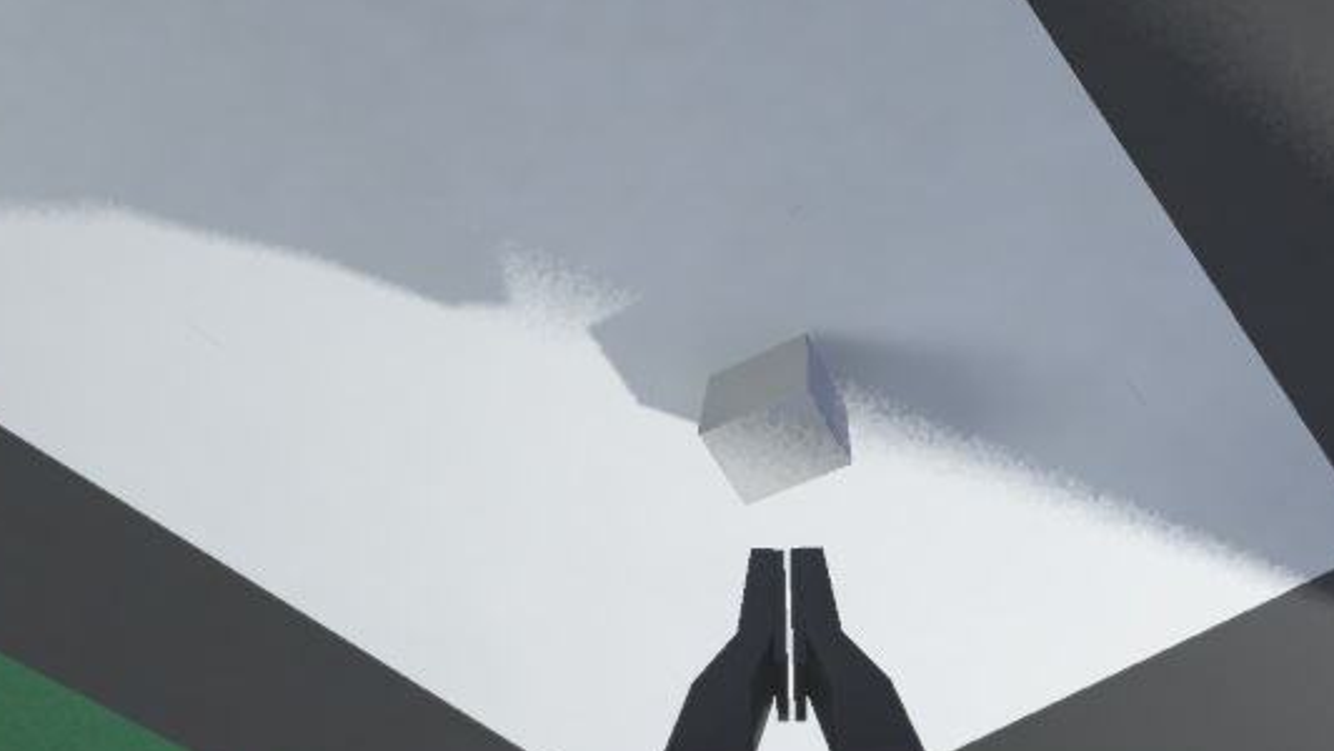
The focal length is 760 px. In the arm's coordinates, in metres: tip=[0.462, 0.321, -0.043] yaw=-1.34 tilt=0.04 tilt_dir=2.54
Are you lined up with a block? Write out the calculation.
Block: pixel (774, 421)
Spot straight below the gripper: (788, 460)
Gap right in the picture ≈ -0.003 m
Gap up in the picture ≈ 0.012 m
Picture right, in the arm's axes = (cos(yaw), sin(yaw)) = (cos(-1.34), sin(-1.34)) = (0.229, -0.973)
Picture up, in the arm's axes = (-sin(yaw), cos(yaw)) = (0.973, 0.229)
Move = gap right × picture right + gap up × picture up = -0.003 × (0.229, -0.973) + 0.012 × (0.973, 0.229) = (0.011, 0.006) m
New position = tip + move = (0.462, 0.321) + (0.011, 0.006) = (0.473, 0.327) m
Length of the move = √(0.011² + 0.006²) = 0.013 m
Lined up (within 0.02 m)? 0.013 < 0.02, so yes
